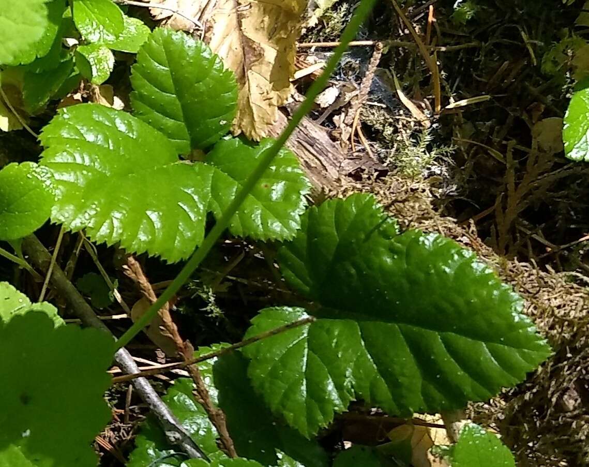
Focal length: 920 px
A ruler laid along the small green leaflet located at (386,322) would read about 5.1 cm.
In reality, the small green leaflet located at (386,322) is 3.5 cm wide.
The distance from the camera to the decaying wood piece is 18.2 cm.
